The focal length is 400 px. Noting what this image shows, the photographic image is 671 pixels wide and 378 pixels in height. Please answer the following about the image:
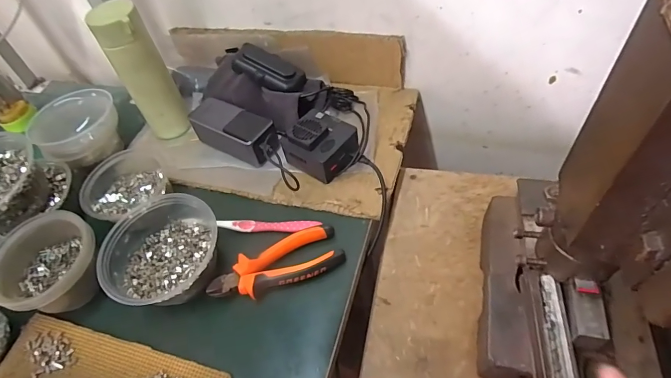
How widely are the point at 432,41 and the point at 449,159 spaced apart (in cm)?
21.8

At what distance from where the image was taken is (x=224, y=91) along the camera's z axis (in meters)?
0.58

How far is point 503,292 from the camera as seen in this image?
0.38 m

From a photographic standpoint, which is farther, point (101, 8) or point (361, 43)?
point (361, 43)

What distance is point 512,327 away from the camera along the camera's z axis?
0.36 m

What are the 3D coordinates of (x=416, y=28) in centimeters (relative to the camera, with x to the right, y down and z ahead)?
(10.5, -21.1, 54.1)

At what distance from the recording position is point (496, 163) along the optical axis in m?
0.68

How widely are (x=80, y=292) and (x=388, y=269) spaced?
365 millimetres

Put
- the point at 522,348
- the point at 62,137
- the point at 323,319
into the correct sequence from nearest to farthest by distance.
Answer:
the point at 522,348
the point at 323,319
the point at 62,137

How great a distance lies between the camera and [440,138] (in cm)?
67.6

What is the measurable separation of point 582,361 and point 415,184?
0.869 feet

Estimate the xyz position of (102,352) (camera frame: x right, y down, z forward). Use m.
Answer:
(-0.251, 0.176, 0.405)

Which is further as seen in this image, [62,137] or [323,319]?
[62,137]

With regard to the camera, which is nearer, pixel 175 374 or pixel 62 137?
pixel 175 374

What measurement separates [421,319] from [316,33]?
0.41 metres

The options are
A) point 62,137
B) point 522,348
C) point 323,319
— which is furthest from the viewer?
point 62,137

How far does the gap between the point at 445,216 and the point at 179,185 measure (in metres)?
0.36

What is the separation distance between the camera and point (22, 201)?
44.4 centimetres

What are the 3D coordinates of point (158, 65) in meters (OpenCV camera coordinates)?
(-0.248, -0.172, 0.540)

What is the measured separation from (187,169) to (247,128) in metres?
0.10

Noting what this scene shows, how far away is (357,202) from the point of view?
491 millimetres

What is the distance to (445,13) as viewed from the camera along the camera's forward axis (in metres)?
0.52

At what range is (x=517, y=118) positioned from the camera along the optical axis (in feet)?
2.01
